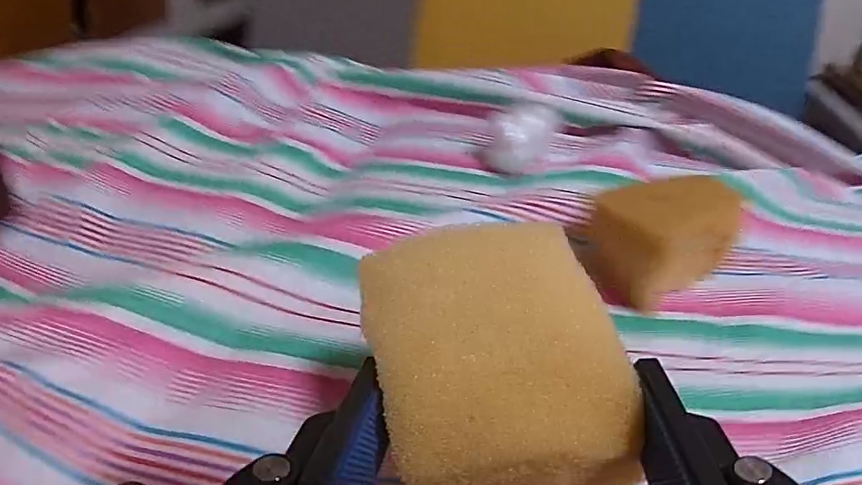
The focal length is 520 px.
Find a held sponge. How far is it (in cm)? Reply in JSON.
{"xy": [494, 366], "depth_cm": 10.8}
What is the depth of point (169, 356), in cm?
17.2
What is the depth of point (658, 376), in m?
0.11
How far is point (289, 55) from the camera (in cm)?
43.2
